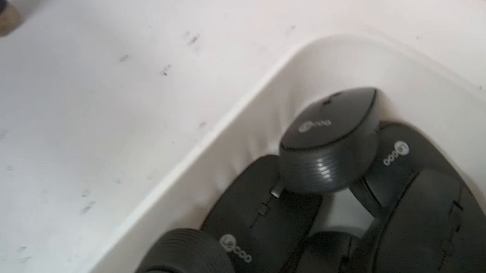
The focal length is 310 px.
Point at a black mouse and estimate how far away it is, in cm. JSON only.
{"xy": [259, 220], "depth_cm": 18.4}
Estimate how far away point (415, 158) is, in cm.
19.9
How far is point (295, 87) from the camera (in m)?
0.21
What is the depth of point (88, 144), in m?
0.24
